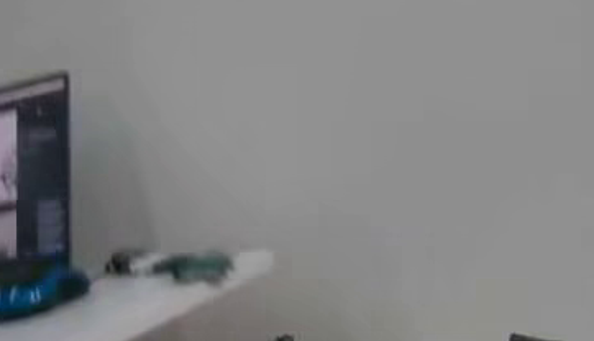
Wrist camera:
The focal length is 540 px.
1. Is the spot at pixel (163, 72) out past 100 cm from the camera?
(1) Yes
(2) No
2
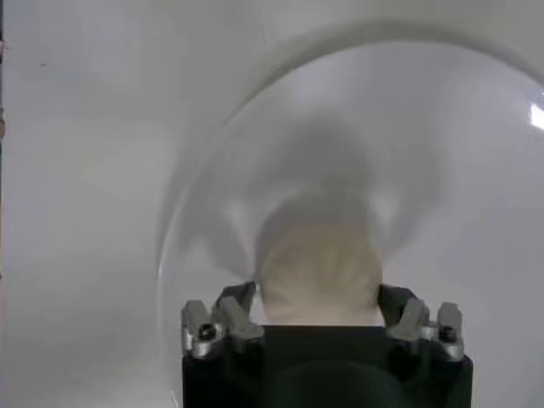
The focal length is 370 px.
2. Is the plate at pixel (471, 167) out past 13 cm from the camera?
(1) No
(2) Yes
2
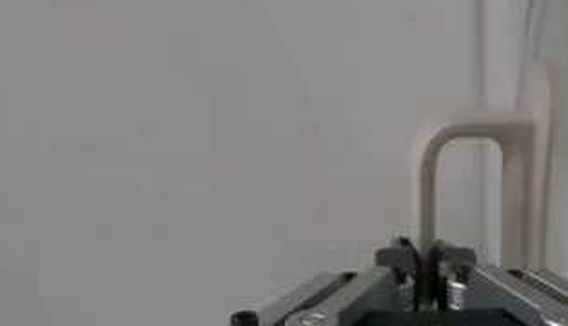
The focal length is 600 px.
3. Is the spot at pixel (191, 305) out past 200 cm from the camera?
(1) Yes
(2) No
2
